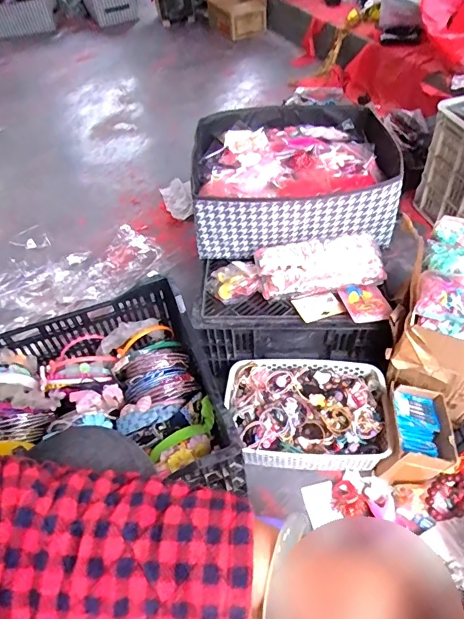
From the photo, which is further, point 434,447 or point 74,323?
point 74,323

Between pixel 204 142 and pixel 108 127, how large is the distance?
1.08 meters

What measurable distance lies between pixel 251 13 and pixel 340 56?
80.2 cm

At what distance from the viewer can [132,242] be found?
3.921ft

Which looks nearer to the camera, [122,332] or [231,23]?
[122,332]

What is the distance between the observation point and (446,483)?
2.414 ft

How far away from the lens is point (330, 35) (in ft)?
6.55

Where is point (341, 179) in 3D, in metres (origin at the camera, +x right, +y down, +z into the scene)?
(0.208, -0.248, 0.816)

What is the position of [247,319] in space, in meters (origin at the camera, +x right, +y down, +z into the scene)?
(0.029, 0.019, 0.831)

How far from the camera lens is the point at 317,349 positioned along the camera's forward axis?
0.89 meters

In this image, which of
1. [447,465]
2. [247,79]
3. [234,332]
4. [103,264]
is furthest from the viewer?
[247,79]

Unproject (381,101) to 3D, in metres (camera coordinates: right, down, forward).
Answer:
(0.625, -0.866, 1.791)

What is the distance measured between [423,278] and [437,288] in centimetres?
3.8

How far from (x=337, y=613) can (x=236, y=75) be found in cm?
221.6

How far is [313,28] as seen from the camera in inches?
77.64

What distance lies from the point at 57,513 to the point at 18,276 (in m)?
1.03

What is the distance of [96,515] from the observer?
26.8 cm

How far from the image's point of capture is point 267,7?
7.678 ft

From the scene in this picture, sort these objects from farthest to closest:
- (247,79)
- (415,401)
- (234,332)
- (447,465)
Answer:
(247,79), (234,332), (415,401), (447,465)

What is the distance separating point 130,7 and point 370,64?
147.2 centimetres

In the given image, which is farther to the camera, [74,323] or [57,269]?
[57,269]

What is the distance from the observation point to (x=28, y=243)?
118.2 cm

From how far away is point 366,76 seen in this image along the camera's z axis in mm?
1768
